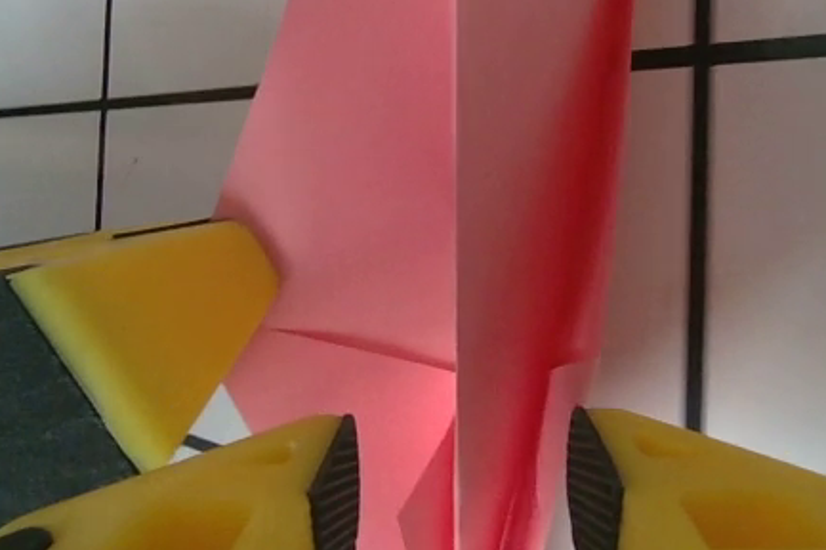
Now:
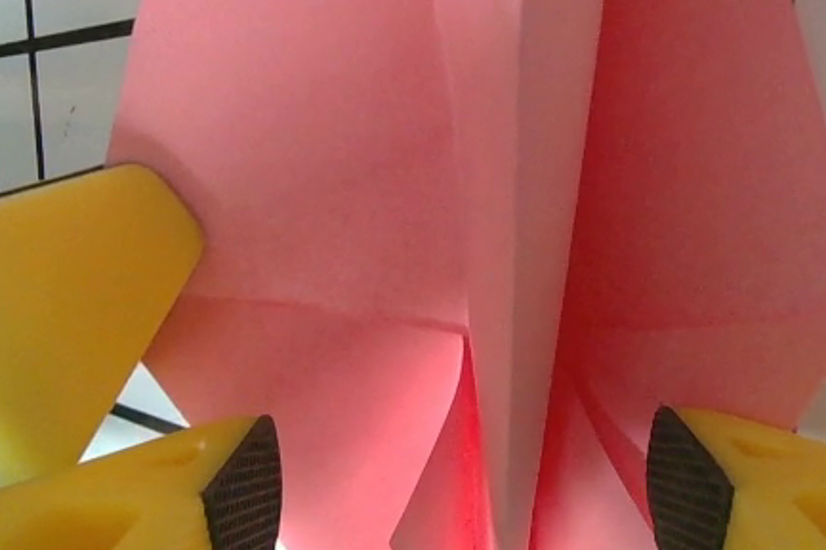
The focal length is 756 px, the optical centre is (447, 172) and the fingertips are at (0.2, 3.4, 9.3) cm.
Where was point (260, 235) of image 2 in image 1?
[317, 283]
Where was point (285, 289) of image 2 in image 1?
[331, 326]
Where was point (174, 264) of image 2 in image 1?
[258, 299]
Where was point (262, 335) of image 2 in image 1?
[312, 362]
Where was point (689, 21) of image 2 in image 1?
[629, 131]
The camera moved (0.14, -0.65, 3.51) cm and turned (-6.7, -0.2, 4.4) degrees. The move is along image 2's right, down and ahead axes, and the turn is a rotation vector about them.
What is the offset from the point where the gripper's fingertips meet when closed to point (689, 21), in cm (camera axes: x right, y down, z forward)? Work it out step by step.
Match in image 1: (629, 131)
Lens distortion: small
Corrected for the turn = (629, 131) rotated by (6.7, 0.2, -4.4) degrees = (627, 27)
Disparity in x = 627 − 689 = -62 px
Pixels from centre = 627 − 447 = 180 px
Depth = (focal length × move right − pixels from centre × move ahead) ÷ disparity = (756 × 0.14 − 180 × 3.51) ÷ (-62) = (105.84 − 631.8) ÷ (-62) = -525.96 ÷ (-62) = 8.5 cm
Right of the camera = (x − centre x) × depth ÷ focal length = (689 − 447) × 8.5 ÷ 756 = 2.7 cm
Down from the camera = (y − centre y) × depth ÷ focal length = (21 − 172) × 8.5 ÷ 756 = -1.7 cm
From the fingertips = (right, down, depth) − fingertips = (2.7, -1.7, 8.5) − (0.2, 3.4, 9.3) = (2.5, -5.1, -0.8) cm
If I closed now, would that point be between the fingertips? no
